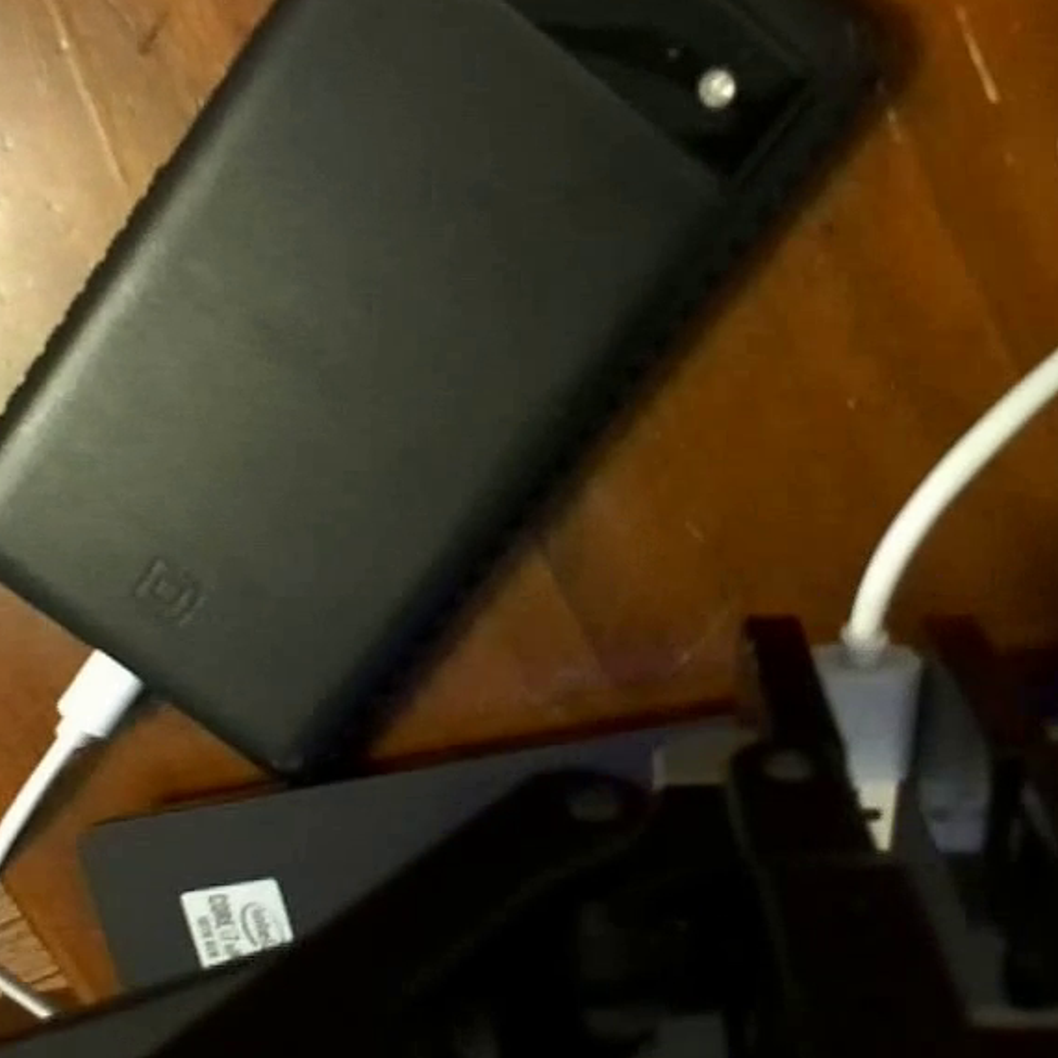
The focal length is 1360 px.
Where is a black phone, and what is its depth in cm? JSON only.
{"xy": [547, 82], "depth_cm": 20.7}
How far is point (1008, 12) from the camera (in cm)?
21.3
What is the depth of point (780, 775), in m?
0.127
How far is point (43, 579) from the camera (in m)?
0.231
